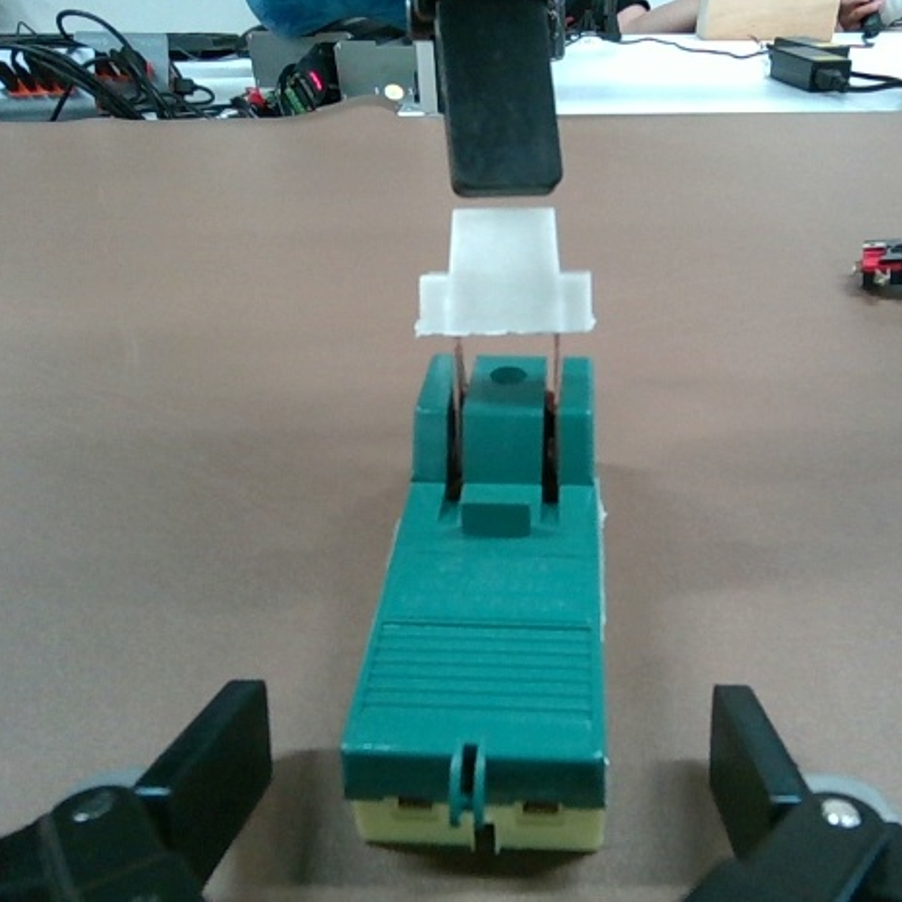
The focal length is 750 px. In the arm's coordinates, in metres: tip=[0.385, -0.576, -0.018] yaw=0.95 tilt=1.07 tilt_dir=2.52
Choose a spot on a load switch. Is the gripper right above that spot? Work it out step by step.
Load switch: at (494, 612)
Going straight down, the gripper lands at: (489, 729)
Gap right in the image ≈ 0.003 m
Gap up in the image ≈ -0.001 m
Image right, in the arm's axes = (cos(yaw), sin(yaw)) = (cos(0.95), sin(0.95)) = (0.582, 0.813)
Image up, in the arm's axes = (-sin(yaw), cos(yaw)) = (-0.813, 0.582)
Move = gap right × image right + gap up × image up = 0.003 × (0.582, 0.813) + (-0.001) × (-0.813, 0.582) = (0.003, 0.002) m
Goal = tip + move = (0.385, -0.576) + (0.003, 0.002) = (0.388, -0.574) m
Length of the move = √(0.003² + 0.002²) = 0.004 m
Lined up (within 0.02 m)? 0.004 < 0.02, so yes
